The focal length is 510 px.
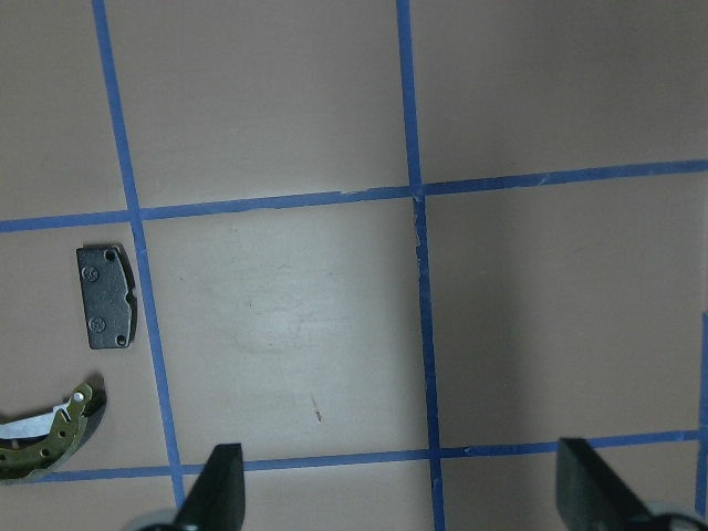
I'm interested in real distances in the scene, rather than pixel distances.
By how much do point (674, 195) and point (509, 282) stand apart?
15.0 centimetres

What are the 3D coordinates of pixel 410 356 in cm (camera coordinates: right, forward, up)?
(4.8, 45.2, -7.9)

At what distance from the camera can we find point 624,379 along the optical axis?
45.0 centimetres

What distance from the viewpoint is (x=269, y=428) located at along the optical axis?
469 mm

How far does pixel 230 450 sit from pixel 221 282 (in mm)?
319

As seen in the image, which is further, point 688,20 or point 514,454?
point 514,454

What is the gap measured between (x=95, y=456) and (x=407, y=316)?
12.59 inches

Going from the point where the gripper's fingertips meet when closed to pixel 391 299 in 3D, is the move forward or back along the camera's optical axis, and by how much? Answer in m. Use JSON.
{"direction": "forward", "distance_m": 0.282}

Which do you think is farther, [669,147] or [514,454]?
[514,454]

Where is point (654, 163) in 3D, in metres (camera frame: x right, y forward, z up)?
(0.241, 0.415, 0.085)

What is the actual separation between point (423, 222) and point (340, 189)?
75 mm

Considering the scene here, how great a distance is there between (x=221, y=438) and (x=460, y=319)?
24.3 cm

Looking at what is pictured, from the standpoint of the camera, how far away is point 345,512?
48.2 cm

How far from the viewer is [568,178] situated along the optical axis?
1.374 ft

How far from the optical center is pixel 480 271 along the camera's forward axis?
436 mm

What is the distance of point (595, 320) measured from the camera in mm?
441

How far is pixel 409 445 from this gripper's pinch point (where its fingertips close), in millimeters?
327

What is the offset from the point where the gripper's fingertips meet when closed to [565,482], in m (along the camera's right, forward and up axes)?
(0.044, -0.021, -0.001)

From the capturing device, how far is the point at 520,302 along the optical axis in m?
0.440

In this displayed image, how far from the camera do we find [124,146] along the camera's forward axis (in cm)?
42.6

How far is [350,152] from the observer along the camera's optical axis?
0.421 metres

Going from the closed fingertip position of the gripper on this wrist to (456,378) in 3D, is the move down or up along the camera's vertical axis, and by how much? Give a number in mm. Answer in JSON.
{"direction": "down", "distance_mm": 41}

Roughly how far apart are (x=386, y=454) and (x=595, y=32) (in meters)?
0.394

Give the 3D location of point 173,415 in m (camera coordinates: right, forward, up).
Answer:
(-0.168, 0.469, -0.135)
